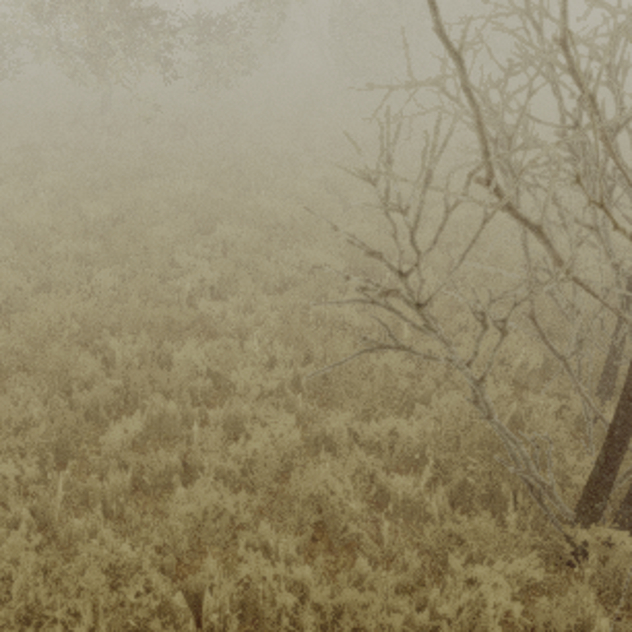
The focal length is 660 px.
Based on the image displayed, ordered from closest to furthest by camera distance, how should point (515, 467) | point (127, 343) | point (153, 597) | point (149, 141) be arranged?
1. point (153, 597)
2. point (515, 467)
3. point (127, 343)
4. point (149, 141)

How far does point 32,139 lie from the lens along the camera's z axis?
15243mm

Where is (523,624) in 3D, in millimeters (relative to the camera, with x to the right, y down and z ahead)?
(1238, 1914, 4762)

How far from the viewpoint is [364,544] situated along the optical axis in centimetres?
537

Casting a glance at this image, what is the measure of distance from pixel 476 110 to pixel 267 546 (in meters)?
3.43

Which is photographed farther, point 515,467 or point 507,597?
point 515,467

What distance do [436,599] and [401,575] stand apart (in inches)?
10.1

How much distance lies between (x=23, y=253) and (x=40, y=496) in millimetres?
4508

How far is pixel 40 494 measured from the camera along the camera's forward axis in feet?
16.4

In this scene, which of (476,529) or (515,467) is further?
(515,467)

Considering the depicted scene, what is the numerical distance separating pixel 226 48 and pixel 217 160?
192 inches

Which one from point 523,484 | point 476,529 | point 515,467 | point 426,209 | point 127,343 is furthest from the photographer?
point 426,209

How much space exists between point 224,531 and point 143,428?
1.43 meters

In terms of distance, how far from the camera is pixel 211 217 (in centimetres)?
1080

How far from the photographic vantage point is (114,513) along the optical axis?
5.20m

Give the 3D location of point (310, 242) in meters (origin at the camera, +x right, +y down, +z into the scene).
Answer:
(-0.13, -1.14, 10.15)

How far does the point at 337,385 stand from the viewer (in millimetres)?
7339

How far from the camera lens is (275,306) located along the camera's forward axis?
854 cm

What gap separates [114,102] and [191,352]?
565 inches

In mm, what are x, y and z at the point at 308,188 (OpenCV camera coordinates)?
(-180, -2304, 11876)

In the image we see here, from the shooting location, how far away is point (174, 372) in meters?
6.60

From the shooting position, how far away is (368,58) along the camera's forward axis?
22.8 meters

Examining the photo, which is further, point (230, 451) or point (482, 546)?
point (230, 451)
